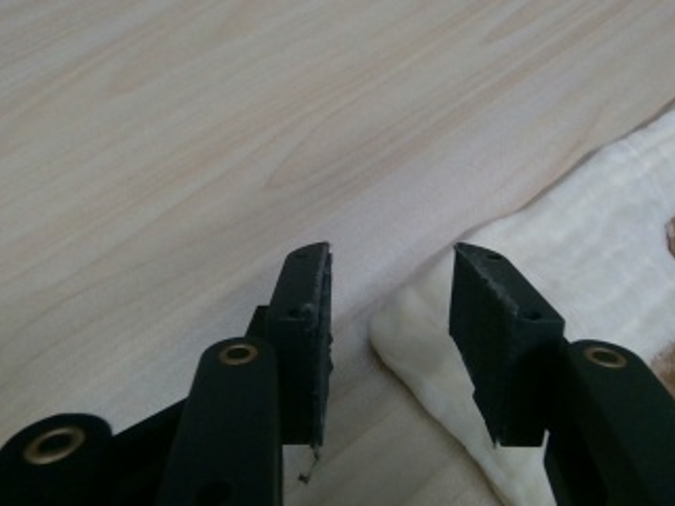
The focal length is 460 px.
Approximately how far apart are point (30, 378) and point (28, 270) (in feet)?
0.107

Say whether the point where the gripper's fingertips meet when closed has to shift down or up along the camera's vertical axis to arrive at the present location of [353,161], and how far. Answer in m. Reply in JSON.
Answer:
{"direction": "up", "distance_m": 0.037}

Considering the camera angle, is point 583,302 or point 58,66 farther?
point 58,66

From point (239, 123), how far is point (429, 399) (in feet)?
0.355

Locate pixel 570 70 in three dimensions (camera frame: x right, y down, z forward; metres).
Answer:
(0.085, -0.066, 0.163)

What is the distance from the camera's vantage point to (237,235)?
0.140 metres

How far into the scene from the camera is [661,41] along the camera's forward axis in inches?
6.60

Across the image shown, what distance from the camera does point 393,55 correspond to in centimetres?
16.9

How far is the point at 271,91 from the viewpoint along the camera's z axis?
164 mm

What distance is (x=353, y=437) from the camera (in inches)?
4.51

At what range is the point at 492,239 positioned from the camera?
5.35 inches

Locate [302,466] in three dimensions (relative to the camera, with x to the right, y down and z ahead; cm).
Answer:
(-0.8, 5.3, 11.2)

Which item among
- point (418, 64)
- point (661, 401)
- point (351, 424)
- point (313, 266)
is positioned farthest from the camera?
point (418, 64)

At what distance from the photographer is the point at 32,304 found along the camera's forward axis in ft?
0.439

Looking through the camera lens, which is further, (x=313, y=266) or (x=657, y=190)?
(x=657, y=190)

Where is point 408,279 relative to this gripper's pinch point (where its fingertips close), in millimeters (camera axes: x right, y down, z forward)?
(7, 0, 18)

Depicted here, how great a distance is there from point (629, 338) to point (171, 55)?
0.587ft

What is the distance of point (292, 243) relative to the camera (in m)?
0.138

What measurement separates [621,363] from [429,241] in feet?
0.244

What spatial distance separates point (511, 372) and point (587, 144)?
4.28 inches

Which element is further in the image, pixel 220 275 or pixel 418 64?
pixel 418 64

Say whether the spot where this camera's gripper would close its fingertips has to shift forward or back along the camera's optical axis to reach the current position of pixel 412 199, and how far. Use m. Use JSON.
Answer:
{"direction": "forward", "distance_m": 0.030}

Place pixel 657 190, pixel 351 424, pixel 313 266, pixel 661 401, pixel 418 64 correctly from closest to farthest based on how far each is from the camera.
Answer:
pixel 661 401 < pixel 313 266 < pixel 351 424 < pixel 657 190 < pixel 418 64

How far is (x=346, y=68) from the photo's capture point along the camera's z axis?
167 mm

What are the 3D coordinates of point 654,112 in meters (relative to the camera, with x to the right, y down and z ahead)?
(0.110, -0.049, 0.154)

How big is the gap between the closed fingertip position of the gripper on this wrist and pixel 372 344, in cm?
2.1

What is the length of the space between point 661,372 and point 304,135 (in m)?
0.126
